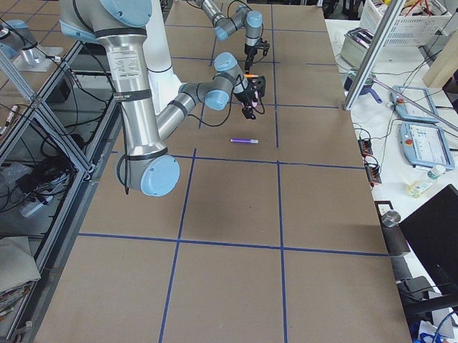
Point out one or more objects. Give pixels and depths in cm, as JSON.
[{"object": "small plastic bottle", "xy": [416, 189], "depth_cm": 121.1}, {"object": "metal cup", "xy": [390, 218], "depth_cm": 109.1}, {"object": "silver toaster", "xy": [356, 43], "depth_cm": 173.9}, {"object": "black laptop monitor", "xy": [431, 231], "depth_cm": 85.6}, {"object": "blue pot with lid", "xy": [367, 88], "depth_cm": 161.0}, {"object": "aluminium frame post", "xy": [396, 11], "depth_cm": 101.1}]
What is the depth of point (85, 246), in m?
1.011
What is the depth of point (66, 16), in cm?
63.2
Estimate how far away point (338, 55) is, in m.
1.898
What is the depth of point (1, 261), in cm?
156.5
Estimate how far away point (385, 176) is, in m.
1.321
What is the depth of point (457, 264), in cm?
78.6
